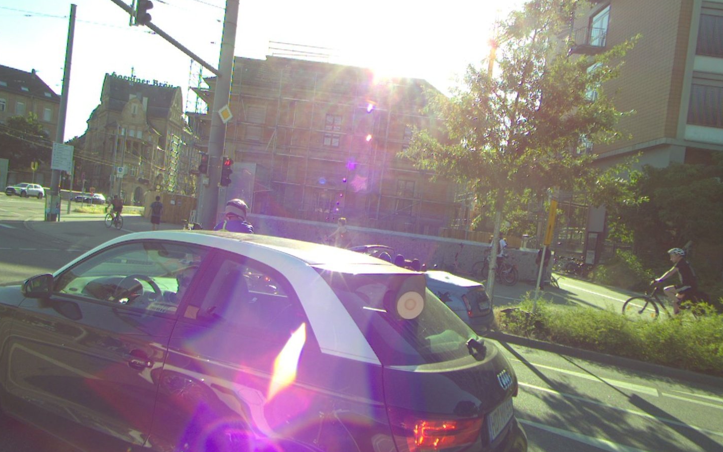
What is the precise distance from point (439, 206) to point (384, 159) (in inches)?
218

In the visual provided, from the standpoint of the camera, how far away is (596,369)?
7987mm

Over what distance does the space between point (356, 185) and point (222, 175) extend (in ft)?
80.2

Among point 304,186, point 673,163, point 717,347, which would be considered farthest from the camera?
point 304,186

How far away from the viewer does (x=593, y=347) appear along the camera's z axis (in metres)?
9.14

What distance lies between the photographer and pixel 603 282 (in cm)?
2625

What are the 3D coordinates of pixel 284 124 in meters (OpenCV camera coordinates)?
(-6.07, -7.61, 38.57)

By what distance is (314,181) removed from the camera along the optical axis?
124 feet

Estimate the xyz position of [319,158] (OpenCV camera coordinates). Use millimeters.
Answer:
(-3146, -4814, 36808)

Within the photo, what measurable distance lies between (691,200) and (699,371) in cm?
1806

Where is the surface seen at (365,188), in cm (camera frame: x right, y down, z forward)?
(27, -276, 3848)

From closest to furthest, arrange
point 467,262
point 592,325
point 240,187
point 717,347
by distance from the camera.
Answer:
1. point 717,347
2. point 592,325
3. point 467,262
4. point 240,187

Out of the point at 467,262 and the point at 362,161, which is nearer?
the point at 467,262

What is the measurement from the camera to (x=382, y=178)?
38.6 m

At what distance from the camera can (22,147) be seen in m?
70.6

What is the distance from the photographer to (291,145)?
38.4m

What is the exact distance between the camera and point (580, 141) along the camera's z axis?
9891 millimetres

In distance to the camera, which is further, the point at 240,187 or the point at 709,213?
the point at 240,187

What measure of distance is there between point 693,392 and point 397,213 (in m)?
32.1

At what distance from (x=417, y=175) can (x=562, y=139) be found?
28895 mm

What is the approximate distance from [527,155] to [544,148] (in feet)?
3.80

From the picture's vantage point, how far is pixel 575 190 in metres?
10.8

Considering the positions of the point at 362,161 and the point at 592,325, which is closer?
the point at 592,325
